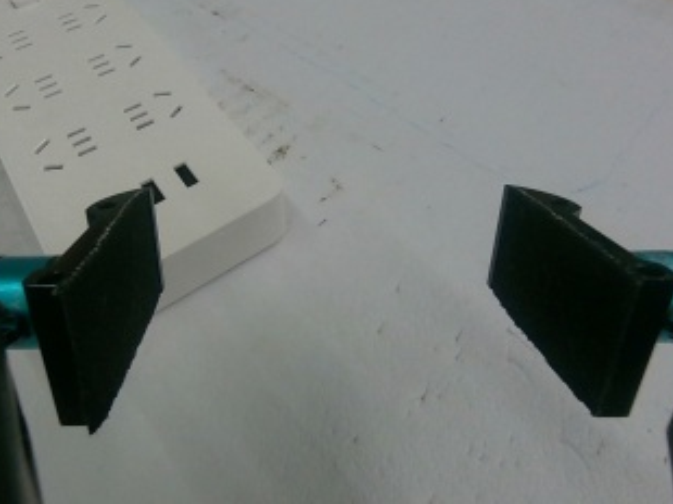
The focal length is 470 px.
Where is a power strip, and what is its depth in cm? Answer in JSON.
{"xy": [107, 124], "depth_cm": 19.4}
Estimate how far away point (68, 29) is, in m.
0.233
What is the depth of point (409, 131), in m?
0.230
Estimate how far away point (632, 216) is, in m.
0.200
